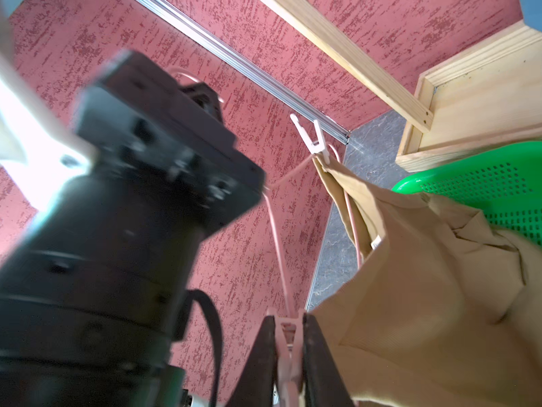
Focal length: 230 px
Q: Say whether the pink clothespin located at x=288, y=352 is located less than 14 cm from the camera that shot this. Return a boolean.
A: true
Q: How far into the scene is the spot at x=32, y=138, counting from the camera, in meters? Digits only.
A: 0.079
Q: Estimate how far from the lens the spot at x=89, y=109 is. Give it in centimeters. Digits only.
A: 7.5
